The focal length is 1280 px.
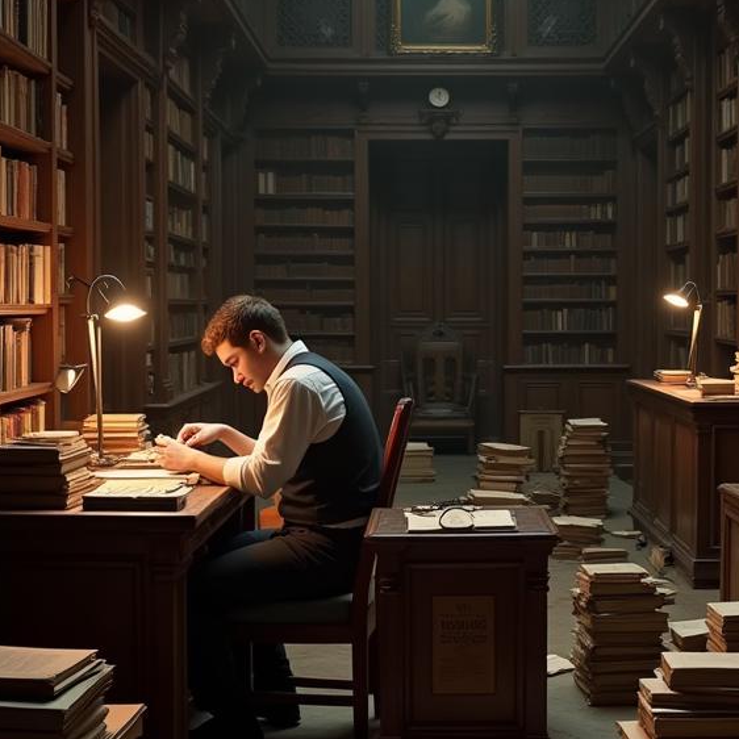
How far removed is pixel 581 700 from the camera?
456cm

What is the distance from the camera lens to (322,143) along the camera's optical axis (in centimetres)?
1168

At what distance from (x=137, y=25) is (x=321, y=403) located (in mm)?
4097

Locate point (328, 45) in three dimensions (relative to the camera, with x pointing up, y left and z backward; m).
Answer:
(2.83, 0.36, -11.20)

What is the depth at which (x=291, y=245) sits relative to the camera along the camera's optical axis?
1175 cm

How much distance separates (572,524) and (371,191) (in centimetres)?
614

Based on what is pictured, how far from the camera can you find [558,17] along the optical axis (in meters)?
11.1

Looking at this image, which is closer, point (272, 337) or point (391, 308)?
point (272, 337)

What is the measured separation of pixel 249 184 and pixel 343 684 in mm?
7904

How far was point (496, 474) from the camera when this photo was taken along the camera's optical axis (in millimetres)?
8645

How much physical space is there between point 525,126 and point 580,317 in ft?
5.88

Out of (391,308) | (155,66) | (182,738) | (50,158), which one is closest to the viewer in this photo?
(182,738)

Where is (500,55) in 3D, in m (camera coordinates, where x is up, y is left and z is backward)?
(2.74, -1.15, -11.13)

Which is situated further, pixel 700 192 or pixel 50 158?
pixel 700 192

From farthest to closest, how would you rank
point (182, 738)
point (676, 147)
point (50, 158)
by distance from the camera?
point (676, 147) > point (50, 158) > point (182, 738)

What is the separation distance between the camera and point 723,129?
26.8 feet

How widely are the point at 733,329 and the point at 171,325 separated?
3676 millimetres

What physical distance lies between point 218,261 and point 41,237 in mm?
5124

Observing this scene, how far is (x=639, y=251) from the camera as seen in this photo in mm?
10996

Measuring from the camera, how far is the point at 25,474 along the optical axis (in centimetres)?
366

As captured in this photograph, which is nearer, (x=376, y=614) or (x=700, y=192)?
(x=376, y=614)

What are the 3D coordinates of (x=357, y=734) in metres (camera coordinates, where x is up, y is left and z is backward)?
(-1.14, 0.04, -4.05)

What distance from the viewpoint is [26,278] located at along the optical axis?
16.5ft
